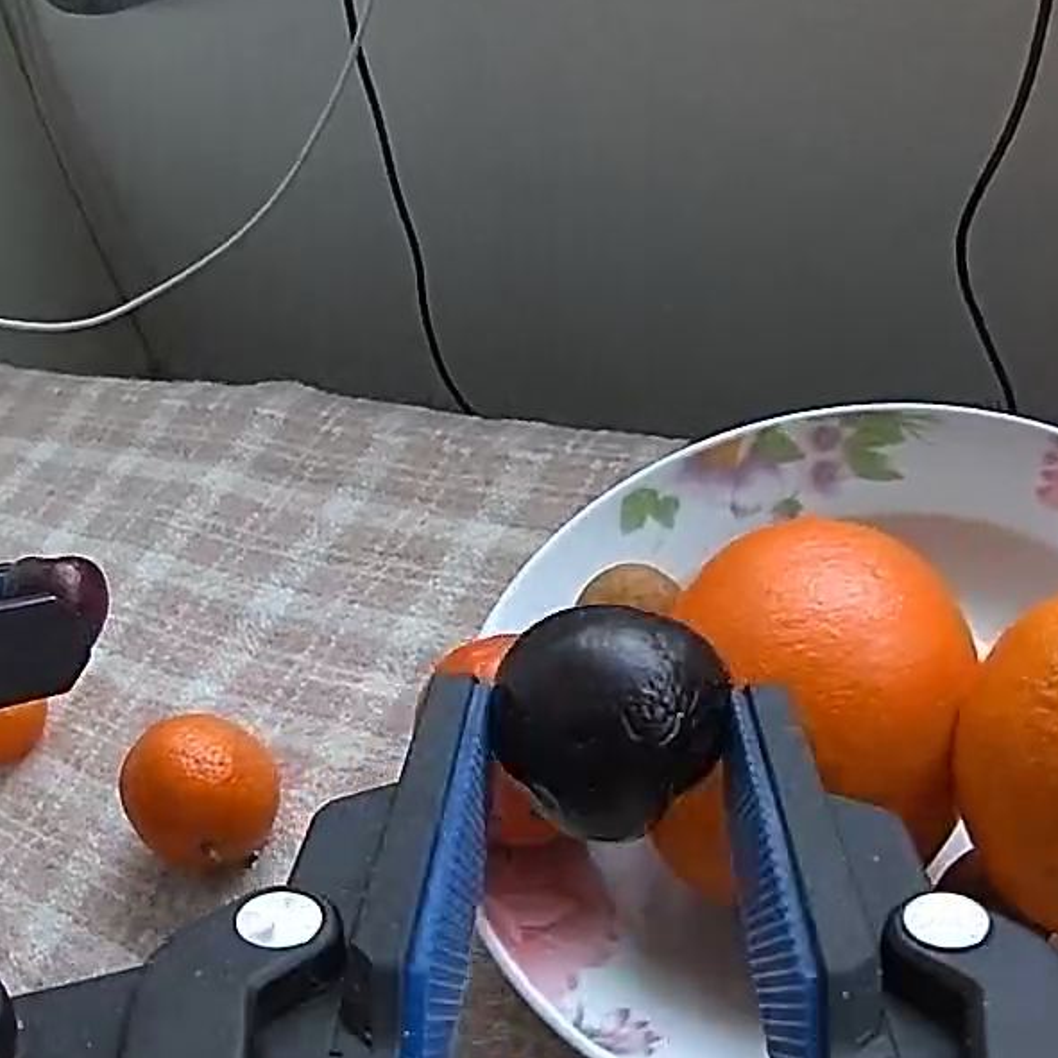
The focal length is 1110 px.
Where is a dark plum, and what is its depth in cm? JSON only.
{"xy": [616, 720], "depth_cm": 11.3}
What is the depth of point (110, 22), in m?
0.48
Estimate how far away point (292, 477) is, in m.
0.35
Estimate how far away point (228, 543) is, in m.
0.33
